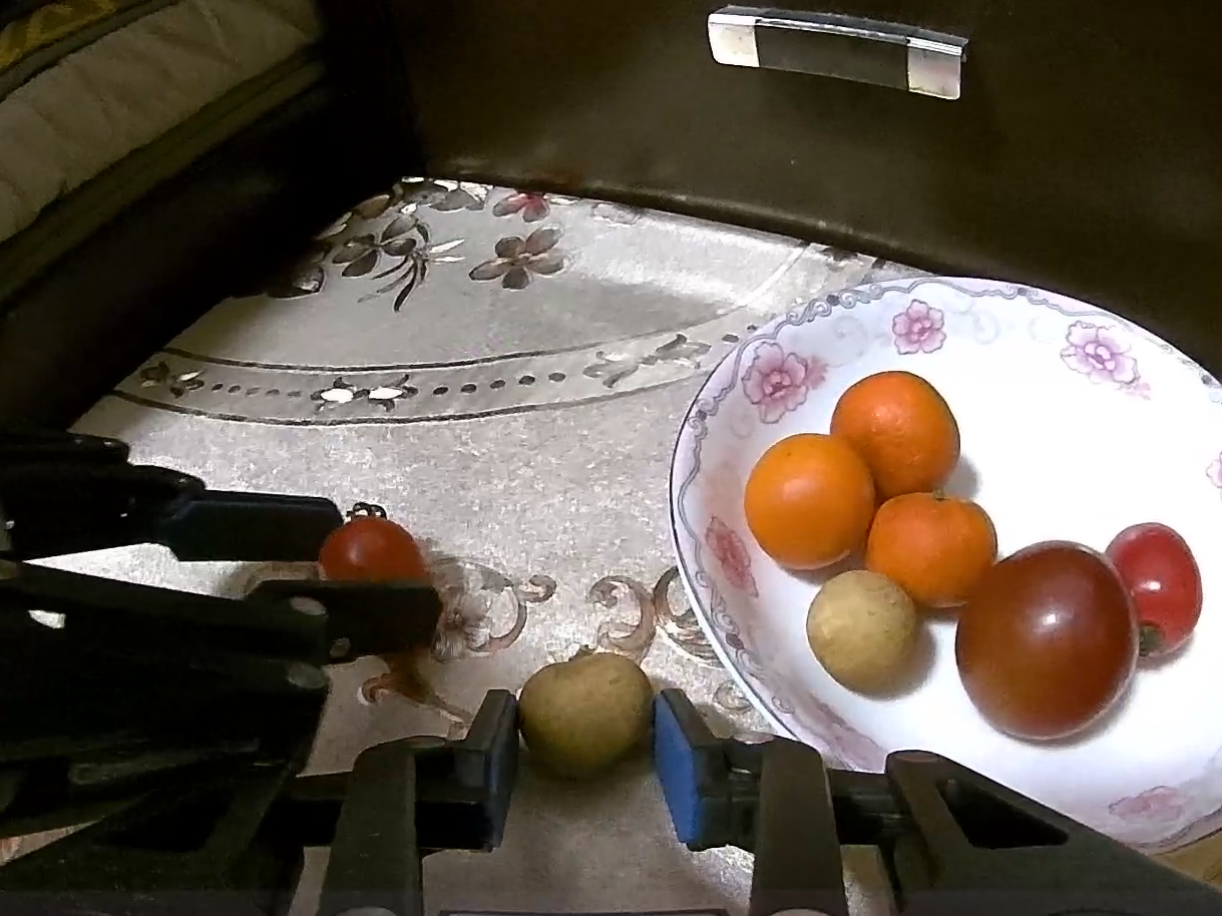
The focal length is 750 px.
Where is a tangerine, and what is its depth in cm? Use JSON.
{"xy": [809, 490], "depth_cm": 16.0}
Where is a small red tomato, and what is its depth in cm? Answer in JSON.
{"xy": [1154, 563], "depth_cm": 13.3}
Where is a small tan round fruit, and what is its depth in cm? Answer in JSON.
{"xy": [859, 621], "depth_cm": 14.3}
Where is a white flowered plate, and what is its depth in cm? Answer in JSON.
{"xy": [1093, 427], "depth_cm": 18.7}
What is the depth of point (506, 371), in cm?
25.6
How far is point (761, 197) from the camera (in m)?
0.274
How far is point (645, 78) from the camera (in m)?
0.259
